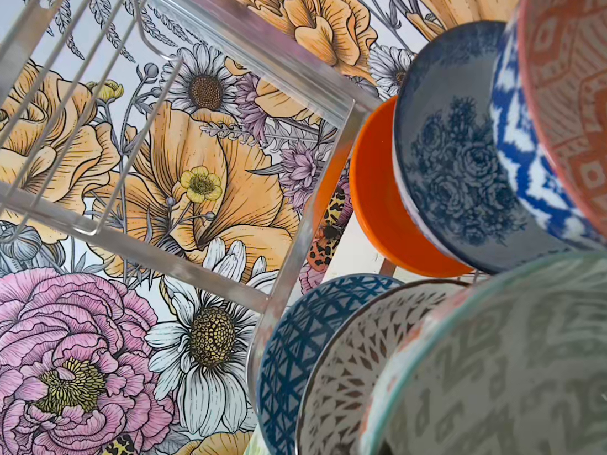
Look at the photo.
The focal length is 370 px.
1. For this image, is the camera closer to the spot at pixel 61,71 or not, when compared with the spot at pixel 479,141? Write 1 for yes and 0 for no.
0
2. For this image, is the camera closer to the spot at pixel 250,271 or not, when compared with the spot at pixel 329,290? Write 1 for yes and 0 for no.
0
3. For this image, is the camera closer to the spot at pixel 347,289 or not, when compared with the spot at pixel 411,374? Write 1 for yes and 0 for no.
0
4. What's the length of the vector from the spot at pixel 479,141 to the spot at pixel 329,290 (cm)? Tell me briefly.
Just about 12.1 centimeters.
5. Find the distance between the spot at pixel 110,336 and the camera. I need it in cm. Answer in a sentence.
The spot at pixel 110,336 sits about 67.1 centimeters away.
